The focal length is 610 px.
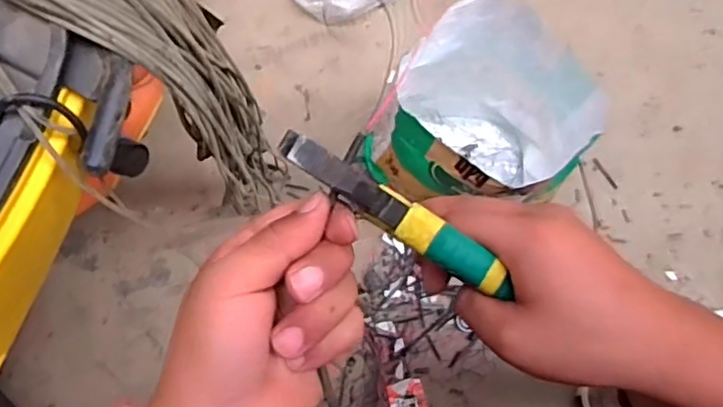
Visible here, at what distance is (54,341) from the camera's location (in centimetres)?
85.9

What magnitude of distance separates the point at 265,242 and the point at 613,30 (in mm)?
941

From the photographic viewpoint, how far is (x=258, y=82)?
1018 mm

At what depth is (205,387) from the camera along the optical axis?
0.818ft

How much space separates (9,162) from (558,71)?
0.624m

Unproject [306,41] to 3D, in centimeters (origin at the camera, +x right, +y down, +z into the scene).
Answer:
(-9.4, -26.5, 102.5)

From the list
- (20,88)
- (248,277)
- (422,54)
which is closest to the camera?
(248,277)

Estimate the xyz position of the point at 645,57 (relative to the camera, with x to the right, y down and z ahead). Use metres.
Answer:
(0.440, -0.225, 1.021)

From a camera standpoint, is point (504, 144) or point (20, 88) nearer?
point (20, 88)

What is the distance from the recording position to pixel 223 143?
19.83 inches

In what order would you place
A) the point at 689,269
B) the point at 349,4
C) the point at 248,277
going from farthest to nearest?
the point at 349,4 > the point at 689,269 > the point at 248,277

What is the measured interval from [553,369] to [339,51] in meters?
0.804

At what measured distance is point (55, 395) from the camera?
82.9cm

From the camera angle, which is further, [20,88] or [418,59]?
[418,59]

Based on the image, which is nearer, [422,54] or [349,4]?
[422,54]

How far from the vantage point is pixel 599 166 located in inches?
38.25

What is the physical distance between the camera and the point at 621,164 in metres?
0.974

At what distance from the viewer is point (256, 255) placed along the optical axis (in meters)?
0.254

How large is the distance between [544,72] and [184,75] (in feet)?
1.648

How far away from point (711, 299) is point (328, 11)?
718 mm

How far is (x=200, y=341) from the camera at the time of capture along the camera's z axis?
24.8 cm

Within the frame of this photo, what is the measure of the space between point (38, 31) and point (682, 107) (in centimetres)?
92.3

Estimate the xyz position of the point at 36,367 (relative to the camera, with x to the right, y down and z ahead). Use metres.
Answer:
(-0.478, 0.241, 0.841)
